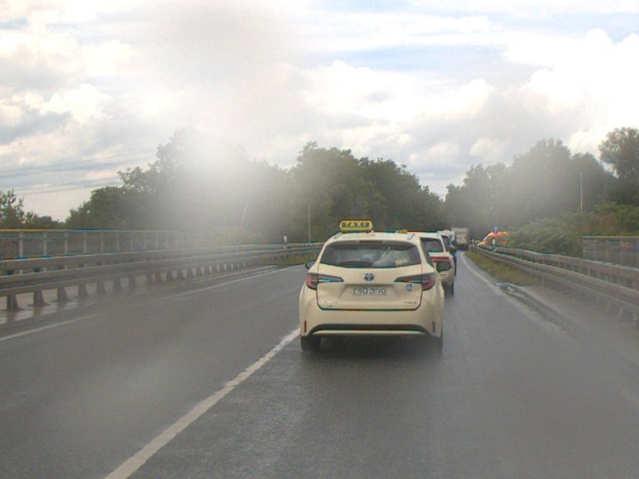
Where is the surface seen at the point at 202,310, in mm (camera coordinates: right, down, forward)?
(-2111, 1234, 21778)

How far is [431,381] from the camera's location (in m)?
11.5

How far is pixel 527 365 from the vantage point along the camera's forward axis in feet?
42.4

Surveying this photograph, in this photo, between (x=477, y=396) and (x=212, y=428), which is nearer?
(x=212, y=428)

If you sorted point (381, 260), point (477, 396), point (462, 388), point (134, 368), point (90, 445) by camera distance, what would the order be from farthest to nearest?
point (381, 260) > point (134, 368) > point (462, 388) > point (477, 396) > point (90, 445)

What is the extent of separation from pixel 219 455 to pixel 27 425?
205 centimetres

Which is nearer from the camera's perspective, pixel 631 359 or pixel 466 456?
pixel 466 456

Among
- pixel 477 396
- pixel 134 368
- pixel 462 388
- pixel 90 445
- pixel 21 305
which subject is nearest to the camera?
pixel 90 445

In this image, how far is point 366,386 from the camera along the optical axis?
11141 mm

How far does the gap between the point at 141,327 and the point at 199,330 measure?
100cm

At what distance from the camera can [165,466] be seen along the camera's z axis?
764 cm

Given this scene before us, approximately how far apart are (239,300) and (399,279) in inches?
491

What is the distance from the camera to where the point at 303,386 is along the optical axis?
442 inches

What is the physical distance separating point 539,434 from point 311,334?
5416mm

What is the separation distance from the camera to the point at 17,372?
42.0ft

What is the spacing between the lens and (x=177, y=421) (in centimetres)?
943

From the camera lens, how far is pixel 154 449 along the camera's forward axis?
26.8 ft

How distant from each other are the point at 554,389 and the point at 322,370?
282cm

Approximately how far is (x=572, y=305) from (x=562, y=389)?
11.2 meters

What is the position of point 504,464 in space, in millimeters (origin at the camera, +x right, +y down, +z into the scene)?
(1185, 1385, 7459)

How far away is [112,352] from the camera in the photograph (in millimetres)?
14568

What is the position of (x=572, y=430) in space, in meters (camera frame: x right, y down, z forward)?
(1.90, 1.38, 8.70)
